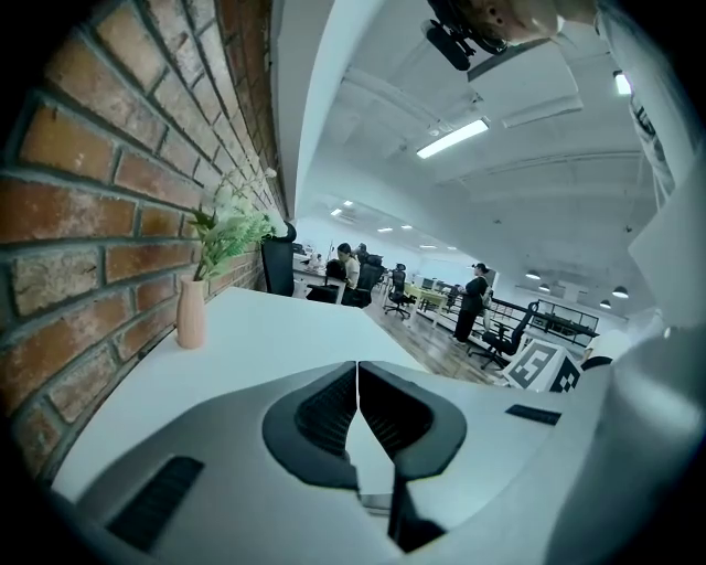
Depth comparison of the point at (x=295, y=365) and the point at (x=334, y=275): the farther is the point at (x=334, y=275).
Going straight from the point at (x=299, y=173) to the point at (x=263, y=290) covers 3.5 feet.
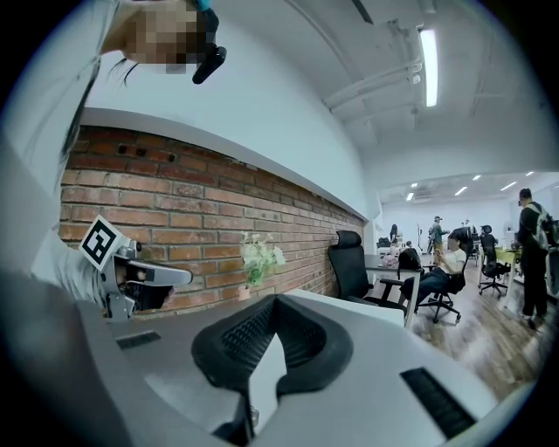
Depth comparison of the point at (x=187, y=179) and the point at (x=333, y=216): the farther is the point at (x=333, y=216).
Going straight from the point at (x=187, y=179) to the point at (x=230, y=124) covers 0.9 feet.
